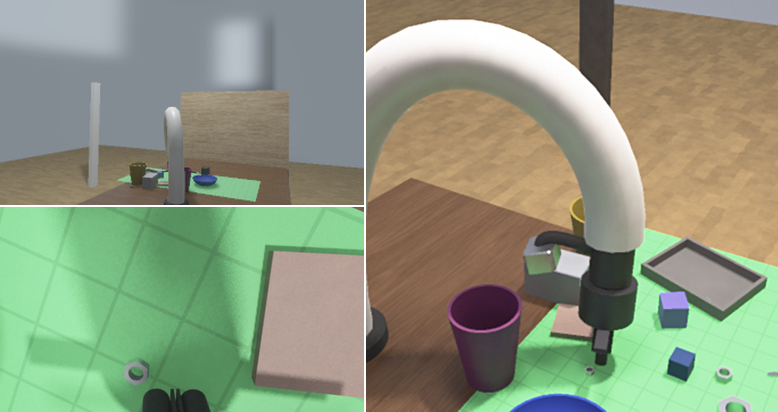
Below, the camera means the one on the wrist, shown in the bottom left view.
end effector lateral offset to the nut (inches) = 0.7 left
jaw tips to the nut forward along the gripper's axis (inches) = 0.3
